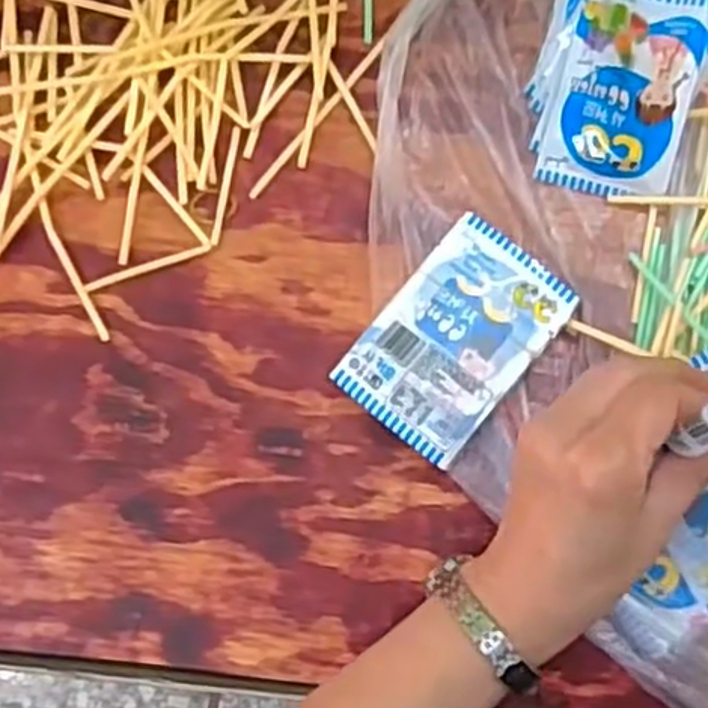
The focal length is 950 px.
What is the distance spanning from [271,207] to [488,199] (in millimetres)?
111

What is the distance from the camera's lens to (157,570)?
1.555 feet

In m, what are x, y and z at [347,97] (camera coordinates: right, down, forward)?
(-0.003, -0.132, 0.489)

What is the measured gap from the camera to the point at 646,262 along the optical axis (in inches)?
17.95

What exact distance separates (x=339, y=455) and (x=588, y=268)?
153 millimetres

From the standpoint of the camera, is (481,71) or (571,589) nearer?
(571,589)

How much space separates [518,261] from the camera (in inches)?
17.45

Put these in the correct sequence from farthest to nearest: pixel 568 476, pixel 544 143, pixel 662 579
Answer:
pixel 544 143, pixel 662 579, pixel 568 476

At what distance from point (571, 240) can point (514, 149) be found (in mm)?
53

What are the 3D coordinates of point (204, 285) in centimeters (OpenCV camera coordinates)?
(-7.4, -3.5, 48.7)

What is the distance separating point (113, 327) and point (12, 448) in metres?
0.08

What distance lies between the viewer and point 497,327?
1.441 feet

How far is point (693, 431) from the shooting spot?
35.2 cm

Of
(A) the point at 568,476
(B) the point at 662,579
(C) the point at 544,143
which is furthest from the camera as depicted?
(C) the point at 544,143

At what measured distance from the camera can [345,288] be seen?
1.567 feet

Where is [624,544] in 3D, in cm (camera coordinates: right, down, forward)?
(10.1, 7.1, 34.6)

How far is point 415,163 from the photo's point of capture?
18.75 inches

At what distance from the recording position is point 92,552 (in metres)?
0.48

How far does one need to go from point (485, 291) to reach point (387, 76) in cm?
11.1

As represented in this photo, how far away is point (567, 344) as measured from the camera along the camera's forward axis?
457 millimetres

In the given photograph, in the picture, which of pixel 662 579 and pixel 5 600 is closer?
pixel 662 579

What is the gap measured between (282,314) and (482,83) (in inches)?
6.07

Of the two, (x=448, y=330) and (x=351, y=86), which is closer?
(x=448, y=330)
